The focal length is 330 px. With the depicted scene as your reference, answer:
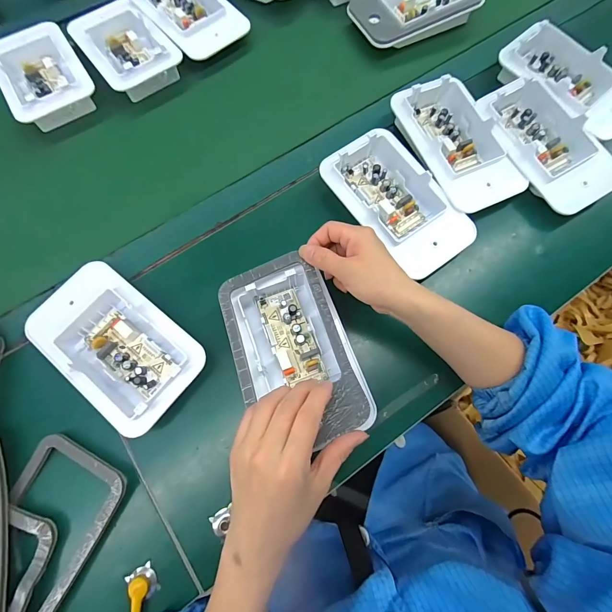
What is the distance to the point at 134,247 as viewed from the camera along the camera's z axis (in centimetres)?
38.3

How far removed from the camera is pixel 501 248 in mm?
388

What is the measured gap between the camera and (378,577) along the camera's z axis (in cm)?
28.3

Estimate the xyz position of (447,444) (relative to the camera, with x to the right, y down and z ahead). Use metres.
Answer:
(0.241, 0.236, 0.571)

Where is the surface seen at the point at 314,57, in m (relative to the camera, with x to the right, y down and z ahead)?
(0.013, -0.373, 0.503)

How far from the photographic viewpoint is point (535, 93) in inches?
16.25

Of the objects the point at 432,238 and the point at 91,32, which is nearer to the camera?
the point at 432,238

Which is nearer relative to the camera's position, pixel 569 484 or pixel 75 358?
pixel 569 484

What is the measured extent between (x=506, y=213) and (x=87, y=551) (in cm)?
55.9

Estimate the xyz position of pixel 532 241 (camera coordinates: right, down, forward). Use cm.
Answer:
(26.4, -7.5, 39.0)

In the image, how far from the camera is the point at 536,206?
15.62 inches

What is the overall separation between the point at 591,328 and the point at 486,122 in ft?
2.09

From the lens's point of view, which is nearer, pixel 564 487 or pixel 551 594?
pixel 551 594

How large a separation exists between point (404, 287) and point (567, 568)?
0.22 m

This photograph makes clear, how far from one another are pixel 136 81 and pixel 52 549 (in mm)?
529

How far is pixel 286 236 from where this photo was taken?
0.44m

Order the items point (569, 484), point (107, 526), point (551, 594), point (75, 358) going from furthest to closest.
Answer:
point (75, 358)
point (107, 526)
point (569, 484)
point (551, 594)

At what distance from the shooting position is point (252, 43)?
0.50 m

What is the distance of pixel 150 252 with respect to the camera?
0.39 metres

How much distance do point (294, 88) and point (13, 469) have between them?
580 mm

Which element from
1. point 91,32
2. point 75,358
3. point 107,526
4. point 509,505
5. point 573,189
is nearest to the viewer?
point 107,526

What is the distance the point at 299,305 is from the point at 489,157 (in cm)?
29.5

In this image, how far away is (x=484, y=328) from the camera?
0.29 metres
